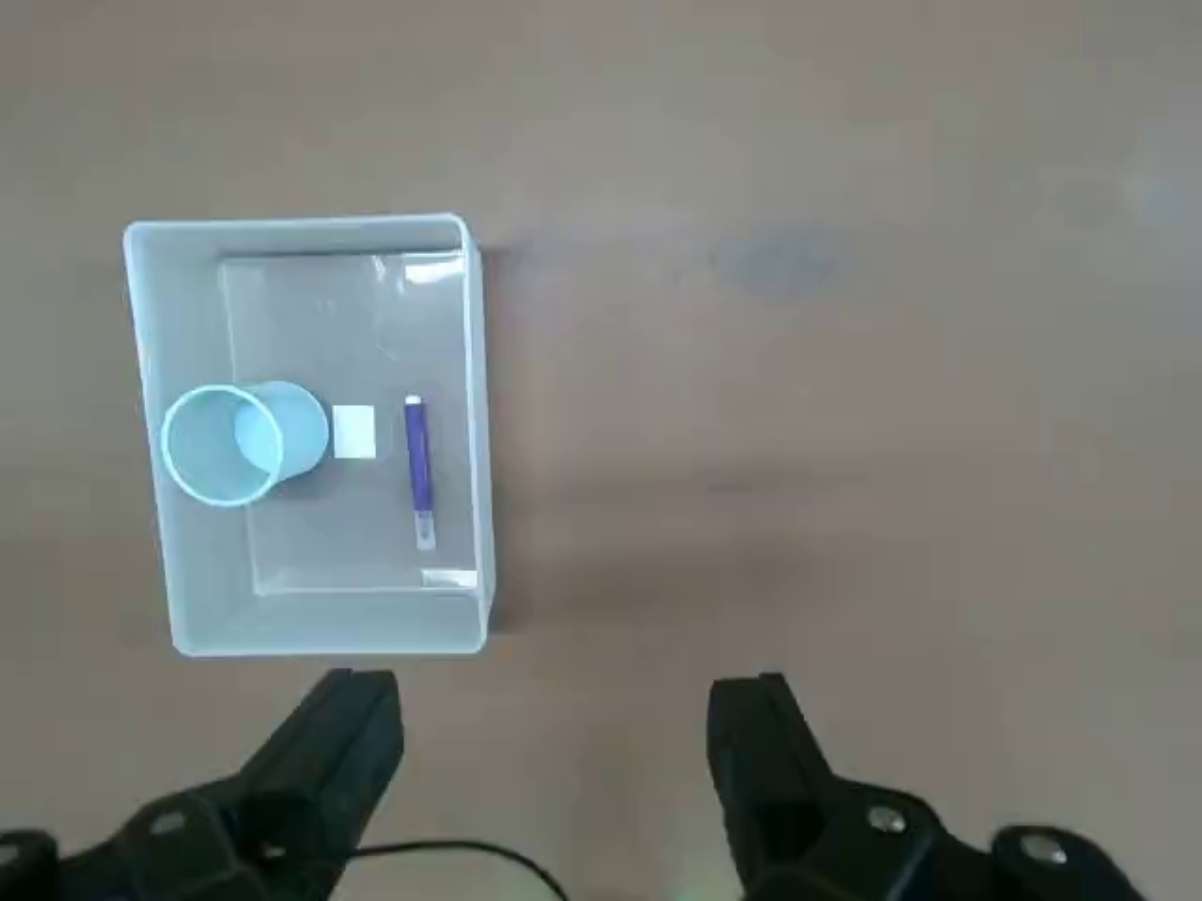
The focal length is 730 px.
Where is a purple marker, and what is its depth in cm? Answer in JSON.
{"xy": [416, 408], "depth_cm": 61.6}
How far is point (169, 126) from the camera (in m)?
0.583
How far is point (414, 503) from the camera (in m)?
0.634
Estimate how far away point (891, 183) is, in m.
0.586
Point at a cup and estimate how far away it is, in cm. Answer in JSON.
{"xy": [231, 440], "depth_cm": 61.5}
